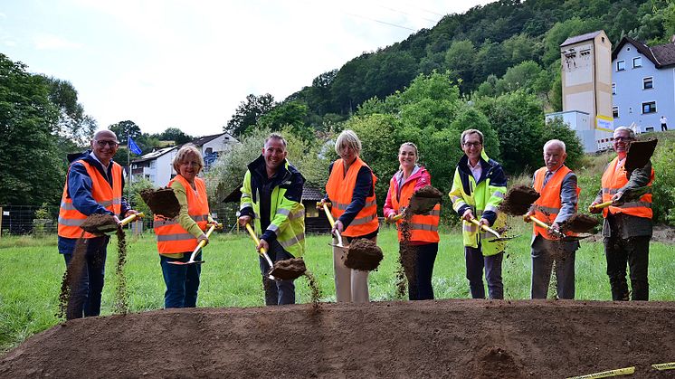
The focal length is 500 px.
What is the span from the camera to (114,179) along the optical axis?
4480mm

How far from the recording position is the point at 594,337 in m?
3.04

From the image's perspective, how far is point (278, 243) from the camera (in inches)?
165

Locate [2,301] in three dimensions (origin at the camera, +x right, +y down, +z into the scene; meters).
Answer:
(-4.06, 1.36, 6.03)

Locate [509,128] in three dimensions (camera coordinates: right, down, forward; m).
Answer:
(9.82, -3.45, 28.36)

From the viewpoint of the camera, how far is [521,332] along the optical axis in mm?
3105

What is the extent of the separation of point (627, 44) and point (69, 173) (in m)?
46.5

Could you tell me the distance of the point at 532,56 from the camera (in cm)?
7431

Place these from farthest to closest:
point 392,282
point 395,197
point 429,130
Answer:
point 429,130
point 392,282
point 395,197

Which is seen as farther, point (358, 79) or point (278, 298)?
point (358, 79)

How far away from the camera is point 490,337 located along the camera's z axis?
3053mm

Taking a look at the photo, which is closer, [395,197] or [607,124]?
[395,197]

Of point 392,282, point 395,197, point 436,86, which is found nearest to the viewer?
point 395,197

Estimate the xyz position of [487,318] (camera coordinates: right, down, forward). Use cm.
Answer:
(97, 84, 322)

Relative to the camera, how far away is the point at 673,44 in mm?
40688

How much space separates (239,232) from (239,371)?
20258 millimetres

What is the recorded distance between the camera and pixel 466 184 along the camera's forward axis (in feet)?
15.1

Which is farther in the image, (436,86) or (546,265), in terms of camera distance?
(436,86)

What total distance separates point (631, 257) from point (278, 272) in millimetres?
3274

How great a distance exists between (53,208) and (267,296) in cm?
2477

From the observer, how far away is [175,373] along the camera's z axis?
2.86 meters

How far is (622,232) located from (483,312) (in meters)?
2.12

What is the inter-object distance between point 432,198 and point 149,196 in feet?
7.68
